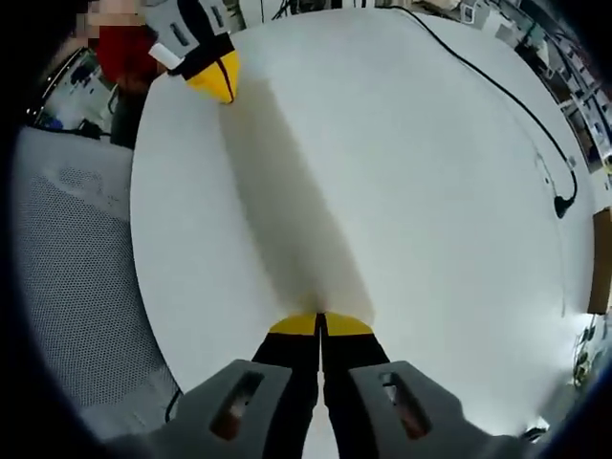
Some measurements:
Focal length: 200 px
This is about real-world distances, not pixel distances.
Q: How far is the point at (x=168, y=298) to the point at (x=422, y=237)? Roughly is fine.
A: 0.25 metres.
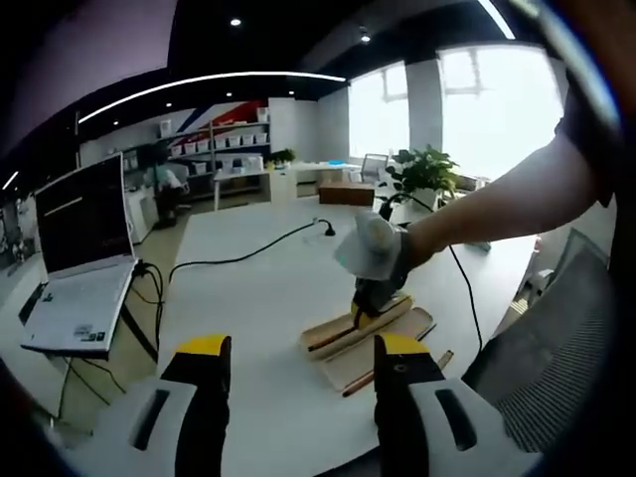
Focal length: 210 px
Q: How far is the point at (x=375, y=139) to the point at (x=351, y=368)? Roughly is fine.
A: 4.07 metres.
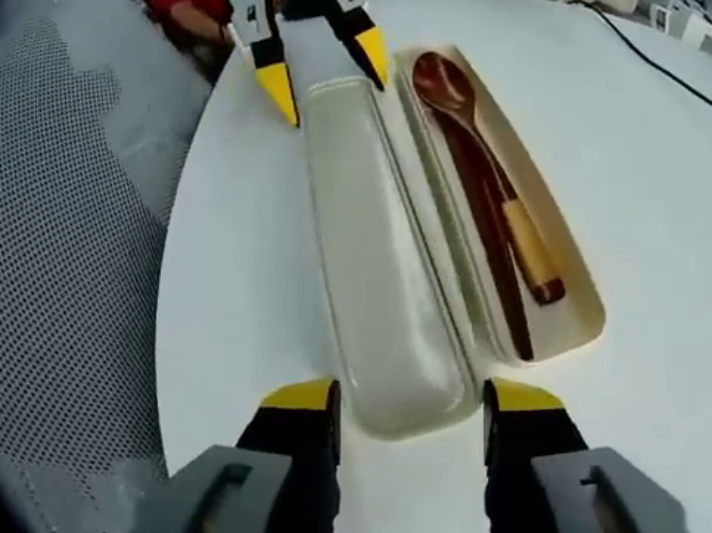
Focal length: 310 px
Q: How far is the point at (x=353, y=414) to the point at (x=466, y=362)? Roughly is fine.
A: 0.05 metres.
